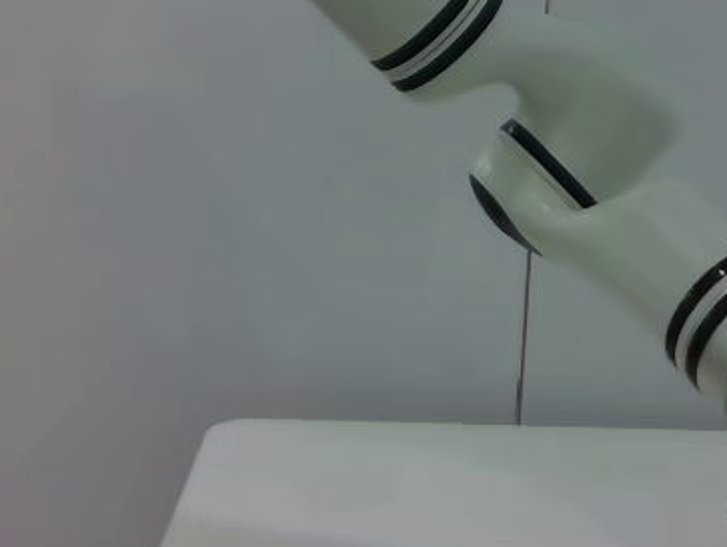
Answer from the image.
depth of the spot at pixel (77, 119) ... 0.863 m
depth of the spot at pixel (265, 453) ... 0.764 m
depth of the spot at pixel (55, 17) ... 0.851 m
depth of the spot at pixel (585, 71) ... 0.509 m
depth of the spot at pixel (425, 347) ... 0.876 m
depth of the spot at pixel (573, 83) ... 0.510 m
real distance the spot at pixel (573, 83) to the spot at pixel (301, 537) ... 0.293 m
